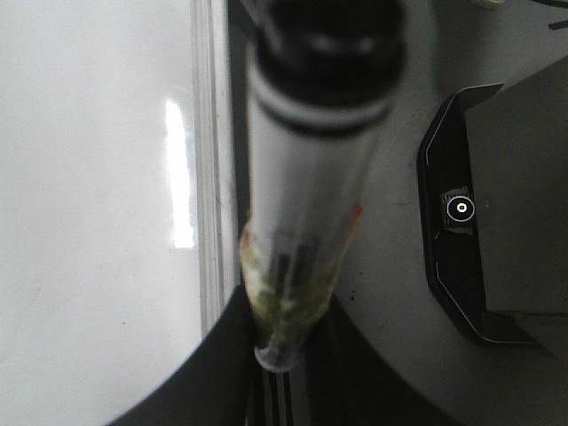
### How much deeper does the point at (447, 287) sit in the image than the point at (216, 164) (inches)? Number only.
26.1

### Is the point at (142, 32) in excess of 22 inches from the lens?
No.

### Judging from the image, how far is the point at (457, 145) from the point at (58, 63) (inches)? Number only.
32.7

